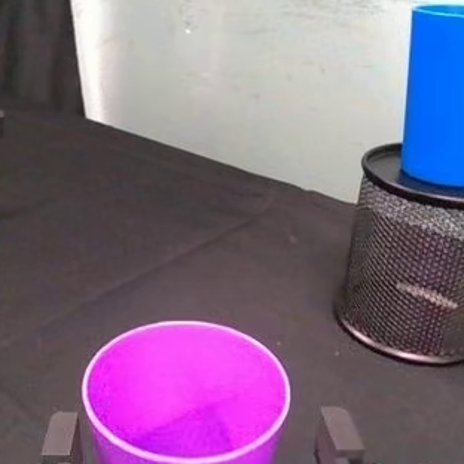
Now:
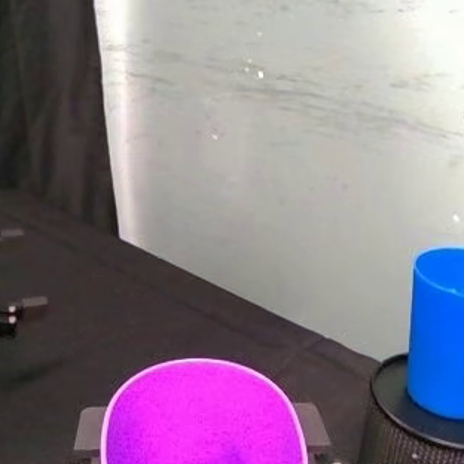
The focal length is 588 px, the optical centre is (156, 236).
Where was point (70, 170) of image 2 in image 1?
[36, 73]
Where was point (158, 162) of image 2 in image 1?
[128, 67]
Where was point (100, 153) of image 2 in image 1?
[67, 55]
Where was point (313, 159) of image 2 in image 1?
[290, 45]
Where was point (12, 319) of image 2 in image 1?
out of view
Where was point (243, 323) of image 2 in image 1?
[219, 179]
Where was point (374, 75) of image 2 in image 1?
out of view
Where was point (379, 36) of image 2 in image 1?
out of view
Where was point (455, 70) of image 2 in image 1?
out of view
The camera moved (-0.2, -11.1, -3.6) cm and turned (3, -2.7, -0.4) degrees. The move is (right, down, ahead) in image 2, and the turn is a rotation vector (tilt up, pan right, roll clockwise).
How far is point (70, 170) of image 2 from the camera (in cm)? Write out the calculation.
In image 1: (36, 73)
Lens distortion: small
With the camera's turn undone = (36, 73) rotated by (-3, 2.7, 0.4) degrees = (67, 106)
Parallax in y = 106 − 170 = -64 px
Pixels from centre = 106 − 236 = -130 px
Depth = (focal length × move down − pixels from centre × move ahead) ÷ parallax = (588 × (-11.1) − (-130) × (-3.6)) ÷ (-64) = (-6526.8 − 468) ÷ (-64) = -6994.8 ÷ (-64) = 109.3 cm
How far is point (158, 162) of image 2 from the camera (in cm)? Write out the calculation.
In image 1: (128, 67)
Lens distortion: small
With the camera's turn undone = (128, 67) rotated by (-3, 2.7, 0.4) degrees = (157, 100)
Parallax in y = 100 − 162 = -62 px
Pixels from centre = 100 − 236 = -136 px
Depth = (focal length × move down − pixels from centre × move ahead) ÷ parallax = (588 × (-11.1) − (-136) × (-3.6)) ÷ (-62) = (-6526.8 − 489.6) ÷ (-62) = -7016.4 ÷ (-62) = 113.2 cm
